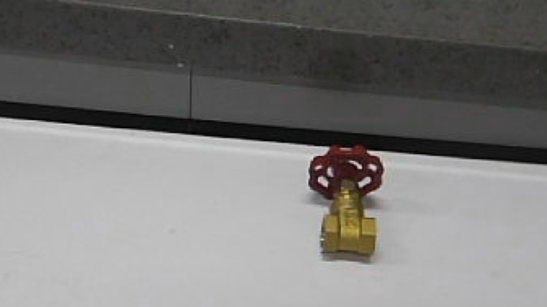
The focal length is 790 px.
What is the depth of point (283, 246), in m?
0.526
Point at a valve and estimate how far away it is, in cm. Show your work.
Position in the image: (349, 172)
Opposite edges: (345, 148), (345, 250)
Apparent span = 250 - 148 = 102 px
Real span ≈ 7.1 cm
Depth = focal length * real span / apparent span = 790 * 7.1 / 102 = 55.0 cm
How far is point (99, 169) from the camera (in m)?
0.567
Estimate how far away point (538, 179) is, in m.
0.614
